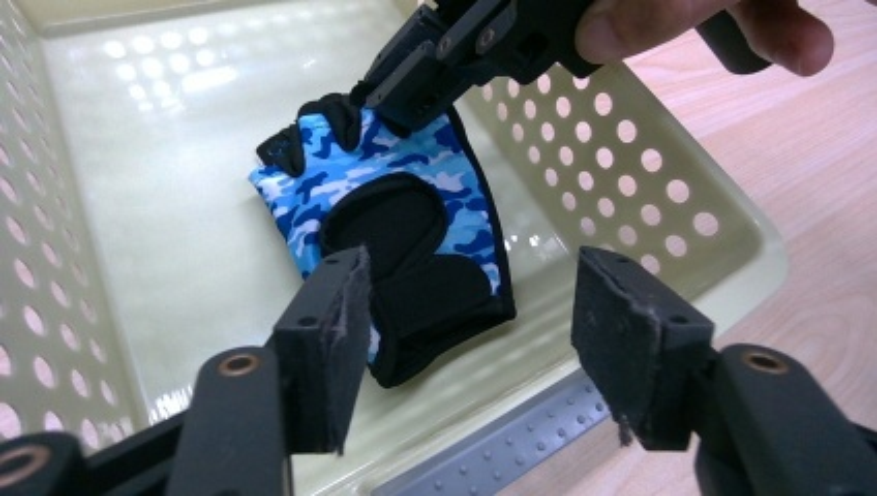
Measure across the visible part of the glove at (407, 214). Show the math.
Actual size ≈ 8.9 cm
Edges: (300, 272), (482, 174)
Size in pixels = √((482 - 300)² + (272 - 174)²) = 207 px
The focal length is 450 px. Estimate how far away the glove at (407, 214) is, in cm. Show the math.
Depth = focal length × actual size / size in pixels = 450 × 8.9 / 207 = 19.3 cm
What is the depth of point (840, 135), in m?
0.308
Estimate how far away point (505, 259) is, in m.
0.187
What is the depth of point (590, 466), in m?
0.177
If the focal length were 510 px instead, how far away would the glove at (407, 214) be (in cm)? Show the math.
Depth = focal length × actual size / size in pixels = 510 × 8.9 / 207 = 21.9 cm
